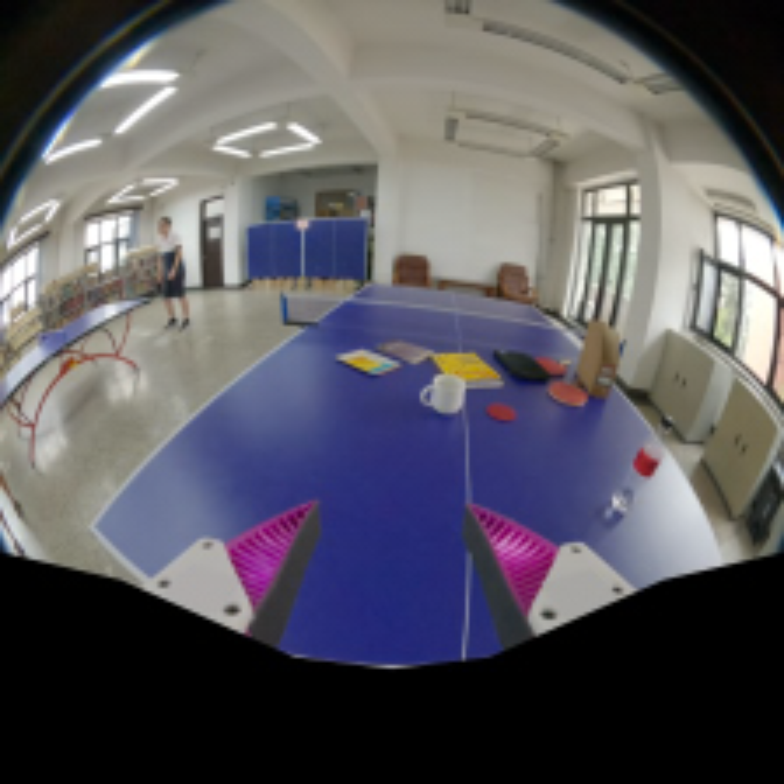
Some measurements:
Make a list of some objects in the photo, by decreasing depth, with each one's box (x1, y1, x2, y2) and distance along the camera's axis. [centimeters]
- brown leather armchair: [392, 256, 430, 287]; 603.9 cm
- brown leather armchair: [497, 262, 539, 304]; 591.2 cm
- table tennis net: [280, 290, 350, 326]; 159.2 cm
- colorful booklet: [378, 340, 434, 364]; 126.1 cm
- red round coaster: [536, 357, 567, 378]; 120.9 cm
- colorful booklet: [336, 350, 399, 374]; 113.9 cm
- yellow book: [430, 354, 504, 388]; 111.7 cm
- red table tennis paddle: [550, 382, 588, 406]; 100.4 cm
- cardboard box: [578, 322, 620, 399]; 96.6 cm
- red round coaster: [486, 402, 518, 420]; 88.6 cm
- white mug: [420, 374, 466, 413]; 82.8 cm

